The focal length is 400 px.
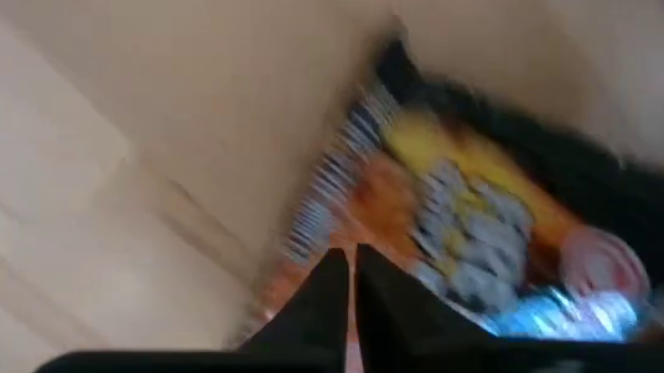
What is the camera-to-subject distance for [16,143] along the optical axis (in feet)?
0.514

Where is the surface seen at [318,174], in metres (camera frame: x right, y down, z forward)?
(-0.005, -0.005, 0.150)

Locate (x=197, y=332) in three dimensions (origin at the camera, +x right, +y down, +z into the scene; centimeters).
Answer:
(-6.0, 6.5, 17.6)

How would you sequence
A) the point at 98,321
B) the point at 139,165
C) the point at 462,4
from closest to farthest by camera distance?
the point at 462,4, the point at 139,165, the point at 98,321

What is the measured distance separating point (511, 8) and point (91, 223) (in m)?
0.176

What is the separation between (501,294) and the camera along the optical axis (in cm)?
13.2

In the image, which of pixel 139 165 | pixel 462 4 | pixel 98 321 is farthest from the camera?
pixel 98 321

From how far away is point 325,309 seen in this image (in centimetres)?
6.9

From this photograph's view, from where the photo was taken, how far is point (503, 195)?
0.136 m

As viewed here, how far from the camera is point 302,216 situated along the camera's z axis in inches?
6.07

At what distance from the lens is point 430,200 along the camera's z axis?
0.446 ft

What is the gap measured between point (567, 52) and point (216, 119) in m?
0.119

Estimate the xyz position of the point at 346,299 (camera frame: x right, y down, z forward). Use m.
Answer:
(0.003, 0.021, 0.074)

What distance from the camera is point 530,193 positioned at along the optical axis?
13.7 centimetres

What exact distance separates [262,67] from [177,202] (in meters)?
0.063

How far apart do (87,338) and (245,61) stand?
150 millimetres

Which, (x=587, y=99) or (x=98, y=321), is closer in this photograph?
(x=587, y=99)

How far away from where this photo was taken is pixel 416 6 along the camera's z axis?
0.132m

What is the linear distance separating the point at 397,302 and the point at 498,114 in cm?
9.0

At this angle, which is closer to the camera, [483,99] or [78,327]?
[483,99]

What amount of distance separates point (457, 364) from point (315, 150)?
108 mm

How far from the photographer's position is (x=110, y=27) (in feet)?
0.462
